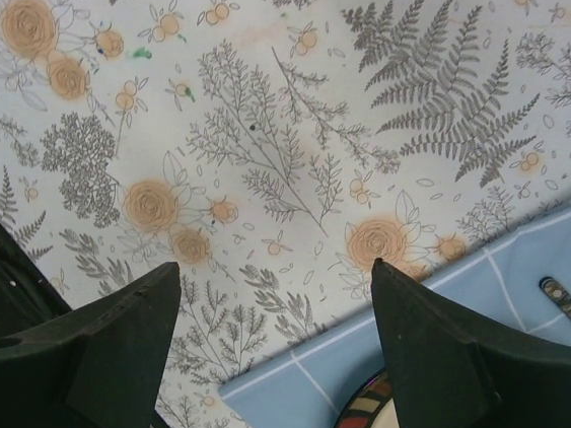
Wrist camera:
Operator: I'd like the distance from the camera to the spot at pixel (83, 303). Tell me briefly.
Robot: The depth is 317 millimetres.
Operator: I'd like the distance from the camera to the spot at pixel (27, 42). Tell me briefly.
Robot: The depth is 272 millimetres.
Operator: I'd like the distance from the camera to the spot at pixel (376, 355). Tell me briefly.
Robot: The depth is 310 millimetres.
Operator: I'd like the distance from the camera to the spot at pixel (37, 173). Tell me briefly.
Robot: The depth is 293 millimetres.
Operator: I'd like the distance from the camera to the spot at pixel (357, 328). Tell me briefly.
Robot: The depth is 302 millimetres.
